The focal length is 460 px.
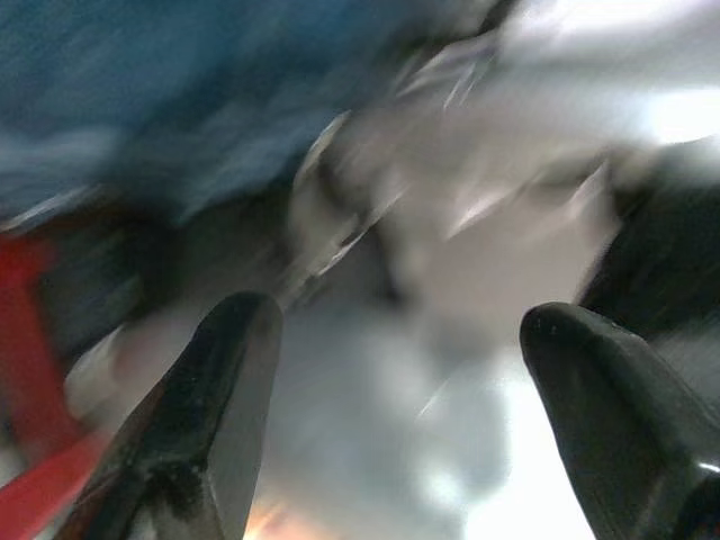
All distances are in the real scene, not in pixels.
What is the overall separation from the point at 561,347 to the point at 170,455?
0.226 ft

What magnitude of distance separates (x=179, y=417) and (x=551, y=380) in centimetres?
6.7

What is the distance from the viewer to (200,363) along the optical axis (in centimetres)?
6.9

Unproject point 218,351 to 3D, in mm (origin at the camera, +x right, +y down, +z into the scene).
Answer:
(-23, 13, 72)

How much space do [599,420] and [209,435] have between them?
5.8 cm

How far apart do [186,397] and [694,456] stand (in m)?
0.07

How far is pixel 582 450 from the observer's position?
7.6 centimetres

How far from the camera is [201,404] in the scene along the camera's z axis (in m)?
0.06

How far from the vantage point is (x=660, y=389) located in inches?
2.54

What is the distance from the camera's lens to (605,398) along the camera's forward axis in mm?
71

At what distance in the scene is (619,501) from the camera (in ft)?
0.22

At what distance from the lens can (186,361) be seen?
70 millimetres

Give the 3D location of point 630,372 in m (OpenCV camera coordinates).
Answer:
(0.040, 0.016, 0.069)

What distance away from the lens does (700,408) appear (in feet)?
0.20

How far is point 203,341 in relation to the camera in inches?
2.95

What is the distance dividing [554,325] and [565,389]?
1.3cm

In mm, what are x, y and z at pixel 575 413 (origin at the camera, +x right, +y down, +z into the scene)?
(37, 25, 80)
